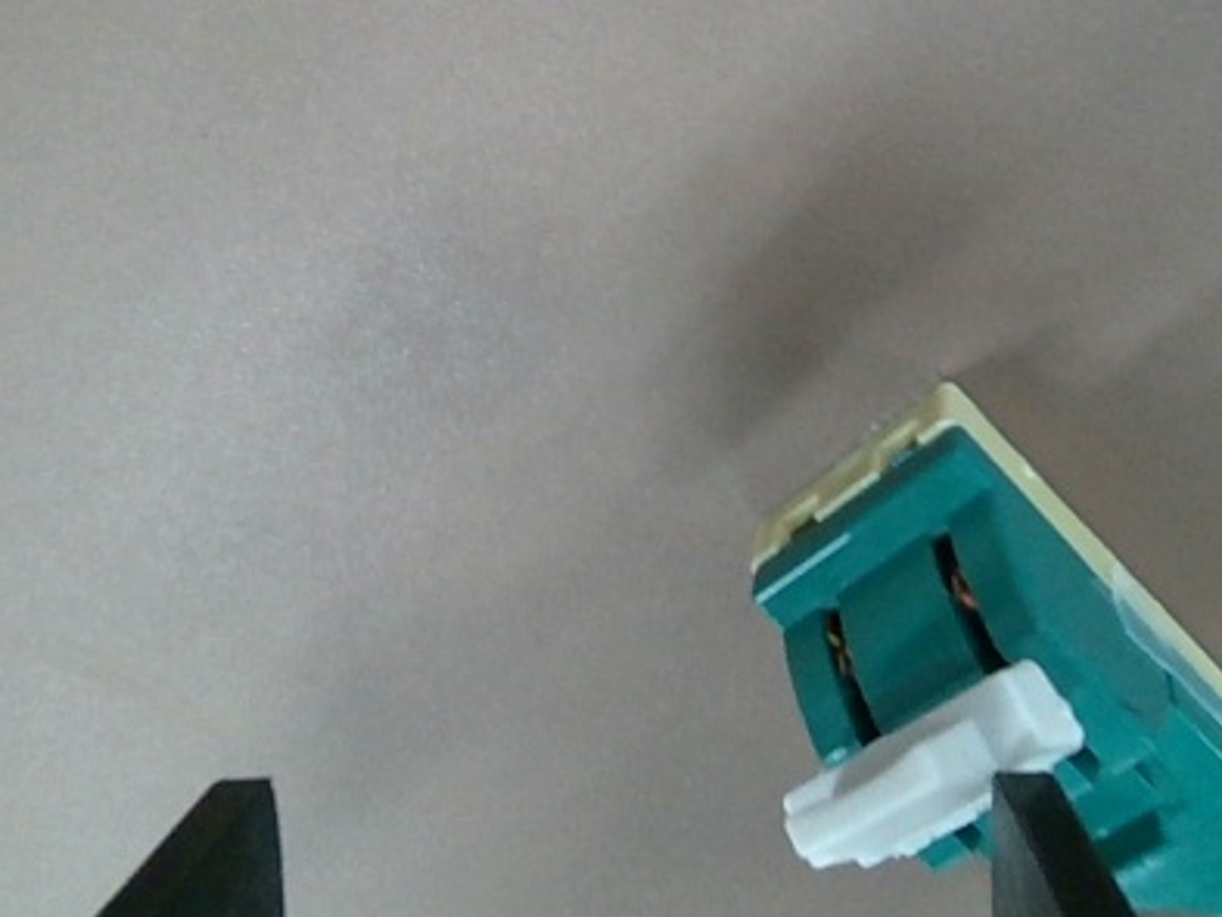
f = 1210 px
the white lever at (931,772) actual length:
4.3 centimeters
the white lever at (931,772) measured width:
1.5 centimeters
